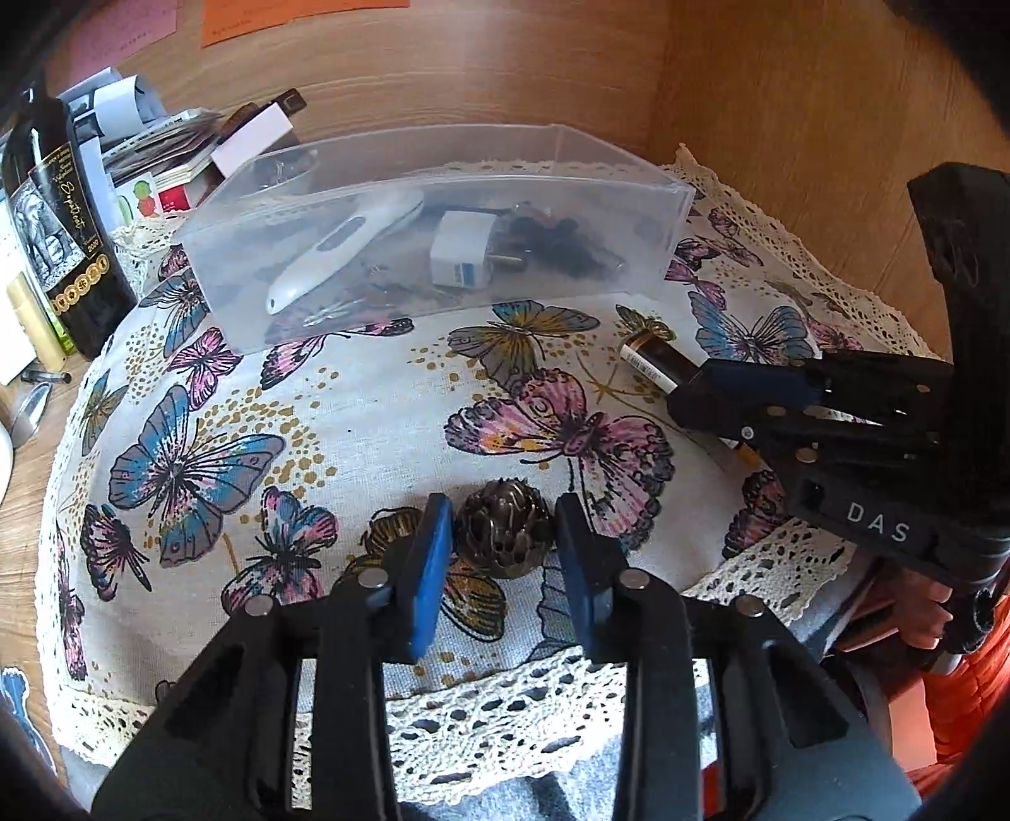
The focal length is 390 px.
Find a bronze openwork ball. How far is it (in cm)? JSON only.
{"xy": [505, 530], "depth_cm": 10.9}
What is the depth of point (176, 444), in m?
0.129
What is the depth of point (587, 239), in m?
0.184
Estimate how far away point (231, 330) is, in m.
0.152
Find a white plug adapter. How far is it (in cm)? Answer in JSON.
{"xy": [460, 260], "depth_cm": 17.4}
